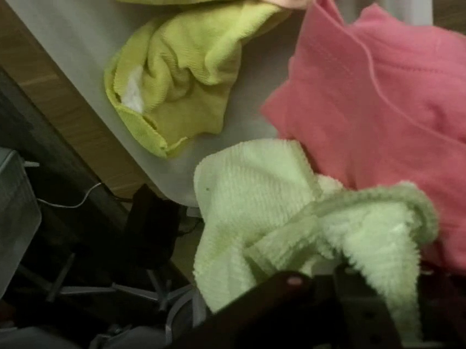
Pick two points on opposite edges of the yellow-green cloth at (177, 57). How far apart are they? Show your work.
Physical size: about 9.2 cm
Opposite edges: (135, 33), (231, 88)
Apparent size = sqrt((231 - 135)^2 + (88 - 33)^2) = 111 px
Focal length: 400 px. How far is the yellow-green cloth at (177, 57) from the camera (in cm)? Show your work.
Distance = focal length * physical size / apparent size = 400 * 9.2 / 111 = 33.2 cm
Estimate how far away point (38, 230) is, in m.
2.308
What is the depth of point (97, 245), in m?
2.414
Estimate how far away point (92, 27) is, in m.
0.316
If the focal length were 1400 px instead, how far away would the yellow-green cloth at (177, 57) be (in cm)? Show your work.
Distance = focal length * physical size / apparent size = 1400 * 9.2 / 111 = 116.0 cm
